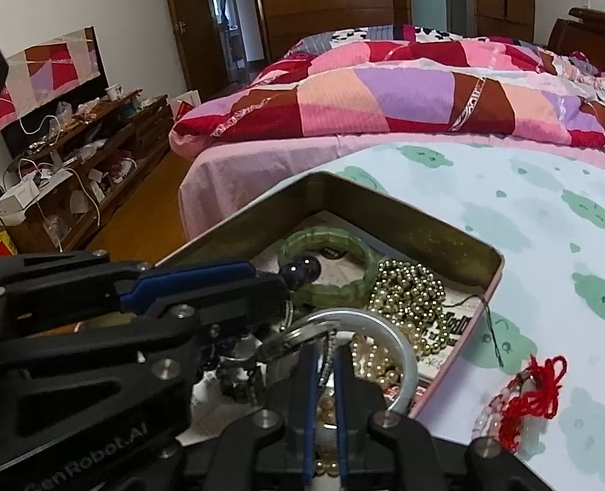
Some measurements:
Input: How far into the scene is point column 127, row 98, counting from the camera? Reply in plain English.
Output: The distance from the camera to point column 127, row 98 is 1669 millimetres.
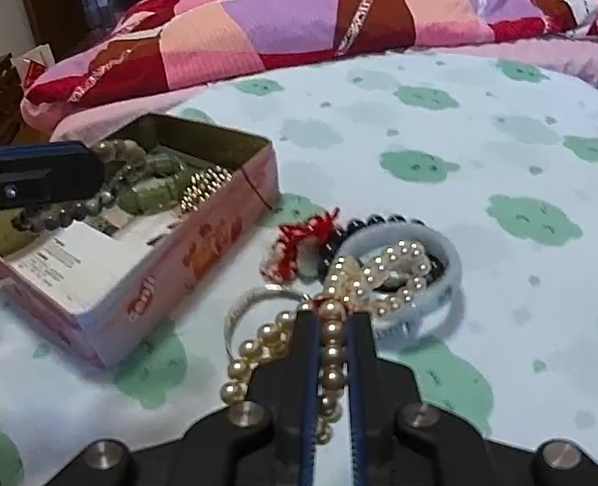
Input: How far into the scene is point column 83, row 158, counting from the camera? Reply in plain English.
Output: The distance from the camera to point column 83, row 158 is 155 millimetres.
